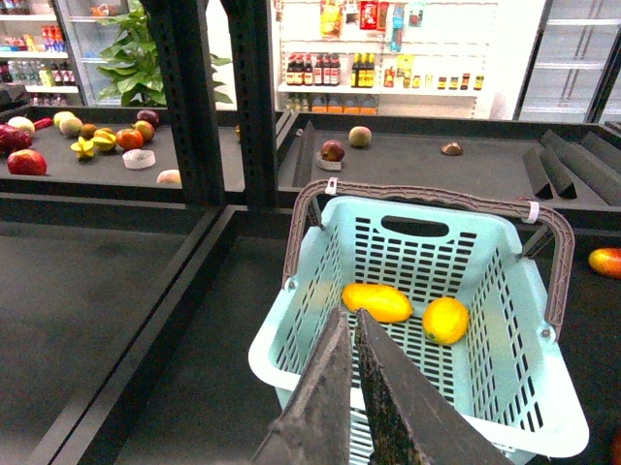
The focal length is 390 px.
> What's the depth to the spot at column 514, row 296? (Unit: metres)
About 0.459 metres from the camera.
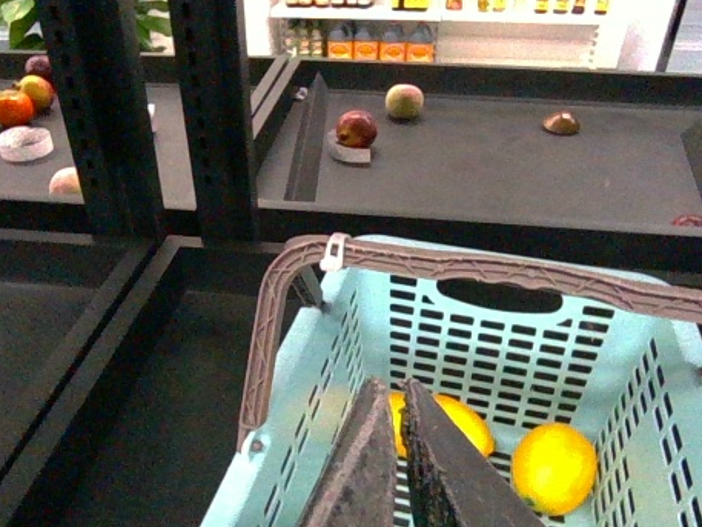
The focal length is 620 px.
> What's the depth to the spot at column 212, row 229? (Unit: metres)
About 0.798 metres from the camera.
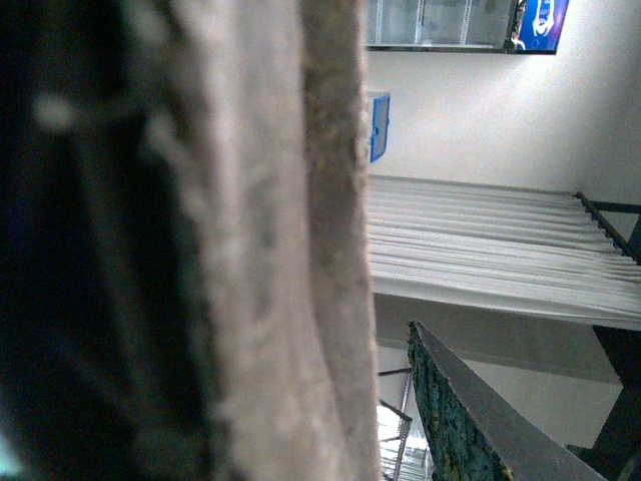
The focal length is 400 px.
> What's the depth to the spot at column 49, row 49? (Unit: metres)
About 0.054 metres from the camera.
